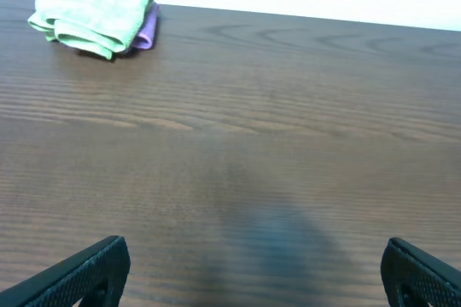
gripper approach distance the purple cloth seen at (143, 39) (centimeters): 36.6
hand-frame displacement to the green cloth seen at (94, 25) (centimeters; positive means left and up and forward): [20.6, 6.6, 32.1]
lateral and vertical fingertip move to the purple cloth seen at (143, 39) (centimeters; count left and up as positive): [16.1, 4.5]
